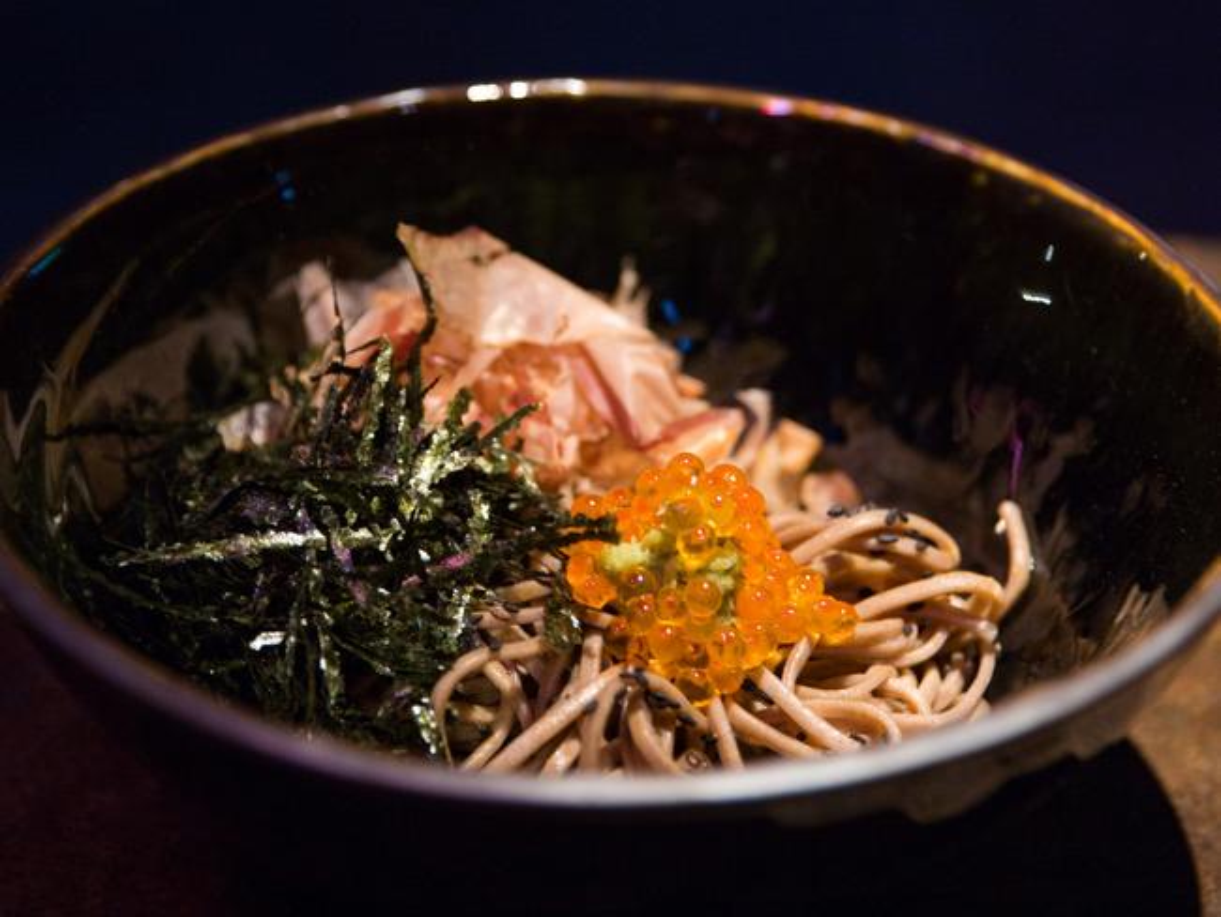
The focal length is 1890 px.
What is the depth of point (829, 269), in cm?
30.6
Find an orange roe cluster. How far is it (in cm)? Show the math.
Location: (697, 577)
Edge pixels: (573, 506), (833, 645)
Apparent size = √((833 - 573)² + (645 - 506)²) = 295 px
Actual size ≈ 3.9 cm
Distance = focal length · actual size / apparent size = 1890 · 3.9 / 295 = 25.0 cm
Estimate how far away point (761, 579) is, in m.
0.252
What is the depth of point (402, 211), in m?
0.302
